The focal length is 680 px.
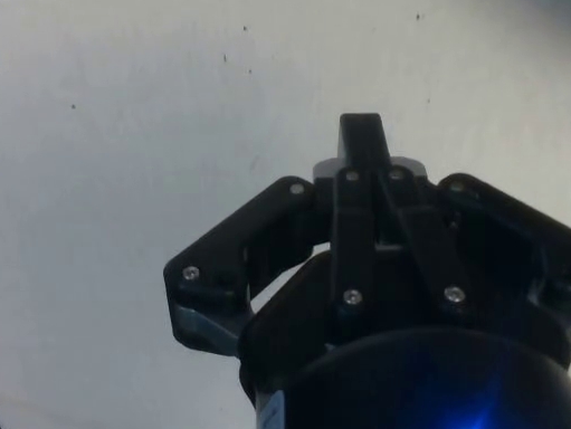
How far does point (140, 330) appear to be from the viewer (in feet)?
1.973

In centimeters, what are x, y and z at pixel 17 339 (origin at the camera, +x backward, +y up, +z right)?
(-61.2, -11.3, -24.3)

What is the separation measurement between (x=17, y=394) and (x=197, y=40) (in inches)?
16.27

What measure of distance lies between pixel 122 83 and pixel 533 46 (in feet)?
0.882

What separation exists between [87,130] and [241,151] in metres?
0.110

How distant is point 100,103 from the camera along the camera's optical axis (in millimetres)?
473

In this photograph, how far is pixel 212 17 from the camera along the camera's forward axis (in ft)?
1.429

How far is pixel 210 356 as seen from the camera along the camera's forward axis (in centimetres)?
61.8

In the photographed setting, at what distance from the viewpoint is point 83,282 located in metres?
0.570

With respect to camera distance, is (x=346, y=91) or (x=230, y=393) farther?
(x=230, y=393)

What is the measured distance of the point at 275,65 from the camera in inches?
17.82

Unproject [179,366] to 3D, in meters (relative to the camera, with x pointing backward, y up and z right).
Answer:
(-0.628, -0.142, -0.099)

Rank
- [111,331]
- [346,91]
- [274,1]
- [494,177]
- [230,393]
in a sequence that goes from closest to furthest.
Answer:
[274,1], [346,91], [494,177], [111,331], [230,393]

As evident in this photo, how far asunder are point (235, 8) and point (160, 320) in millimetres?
285

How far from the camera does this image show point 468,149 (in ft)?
1.593

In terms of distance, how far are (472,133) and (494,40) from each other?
66mm

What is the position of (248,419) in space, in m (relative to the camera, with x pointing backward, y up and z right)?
(-0.670, -0.204, -0.037)

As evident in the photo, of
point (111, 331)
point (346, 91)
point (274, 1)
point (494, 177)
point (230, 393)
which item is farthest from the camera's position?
point (230, 393)

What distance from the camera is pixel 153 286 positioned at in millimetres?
570

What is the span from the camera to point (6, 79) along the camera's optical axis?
0.466m

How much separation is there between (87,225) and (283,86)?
195mm

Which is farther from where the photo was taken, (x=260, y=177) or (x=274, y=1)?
(x=260, y=177)

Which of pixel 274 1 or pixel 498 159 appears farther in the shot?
pixel 498 159
